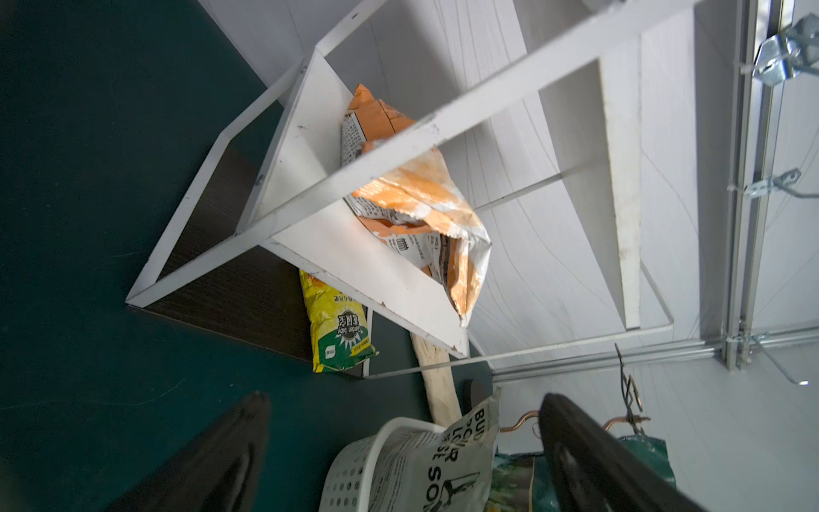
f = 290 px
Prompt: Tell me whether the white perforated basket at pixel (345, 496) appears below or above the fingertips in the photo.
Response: Below

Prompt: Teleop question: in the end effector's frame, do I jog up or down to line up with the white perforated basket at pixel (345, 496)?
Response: Down

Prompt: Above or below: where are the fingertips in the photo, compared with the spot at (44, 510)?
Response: Above

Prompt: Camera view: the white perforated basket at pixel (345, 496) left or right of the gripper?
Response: Left

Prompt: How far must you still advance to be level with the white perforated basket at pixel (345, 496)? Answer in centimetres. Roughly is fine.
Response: 9 cm

